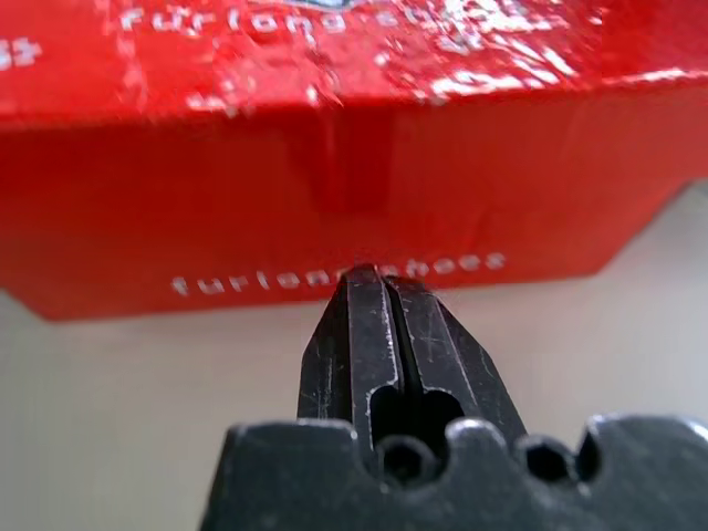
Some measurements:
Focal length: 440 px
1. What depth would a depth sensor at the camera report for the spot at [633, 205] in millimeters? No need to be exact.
122 millimeters
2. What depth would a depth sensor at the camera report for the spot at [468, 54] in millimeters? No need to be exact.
93 millimeters
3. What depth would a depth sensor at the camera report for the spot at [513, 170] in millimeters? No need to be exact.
106 millimeters
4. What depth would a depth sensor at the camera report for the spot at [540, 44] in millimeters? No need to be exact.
96 millimeters
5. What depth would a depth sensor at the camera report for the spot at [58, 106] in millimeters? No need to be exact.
87 millimeters
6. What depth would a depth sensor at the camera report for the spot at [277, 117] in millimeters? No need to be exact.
89 millimeters
